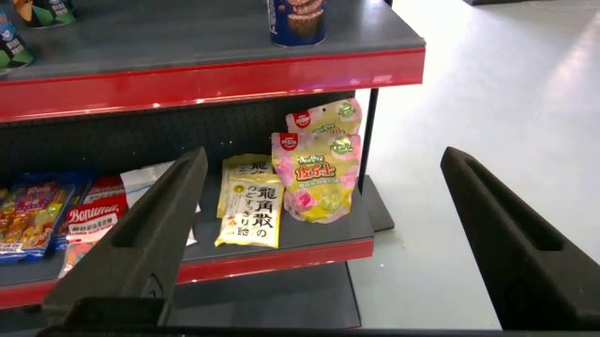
width (the yellow sachet seen at (250,220)) ... 12 centimeters
farthest of the yellow sachet seen at (250,220) and the patterned can seen at (296,15) ... the yellow sachet
